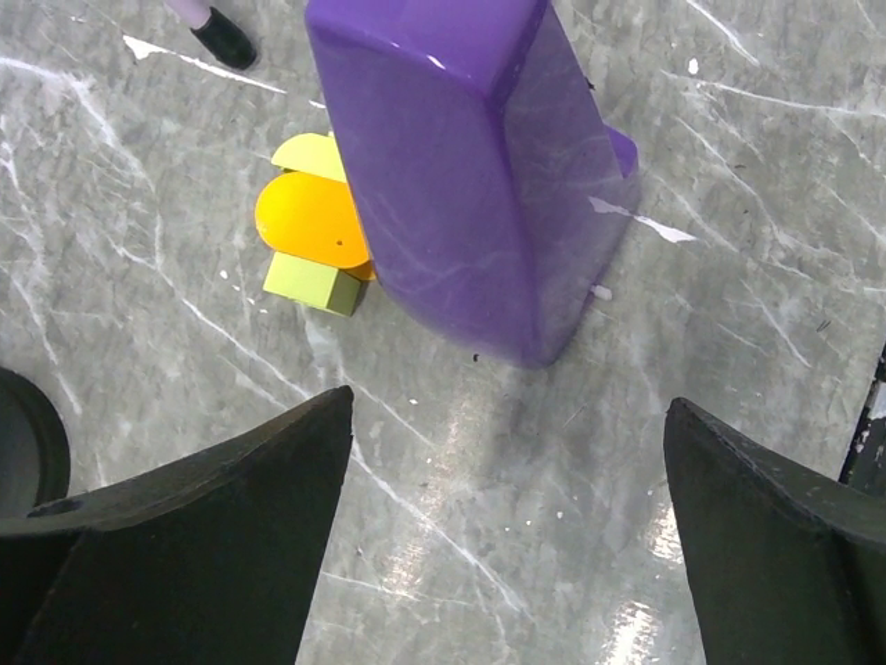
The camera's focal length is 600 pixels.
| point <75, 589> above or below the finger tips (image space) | below |
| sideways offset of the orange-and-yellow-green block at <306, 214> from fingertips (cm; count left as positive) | +9.9 |
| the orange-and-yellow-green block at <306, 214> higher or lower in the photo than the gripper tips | higher |
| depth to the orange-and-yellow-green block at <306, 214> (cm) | 27.4 |
